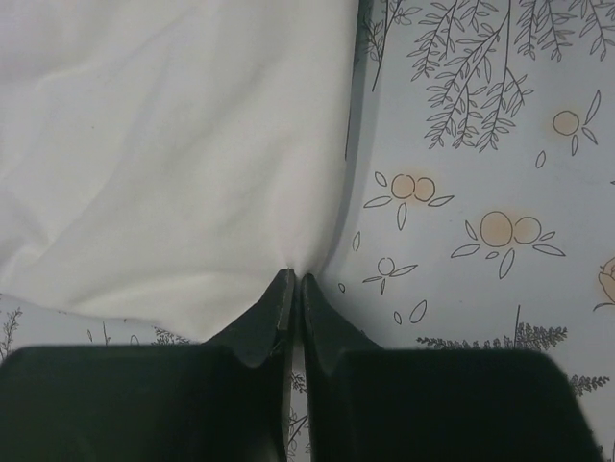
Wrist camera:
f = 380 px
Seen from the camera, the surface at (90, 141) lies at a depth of 17.4 cm.
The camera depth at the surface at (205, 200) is 16.4 cm.
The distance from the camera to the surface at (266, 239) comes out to 15.7 cm.
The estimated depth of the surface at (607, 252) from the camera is 12.5 cm.
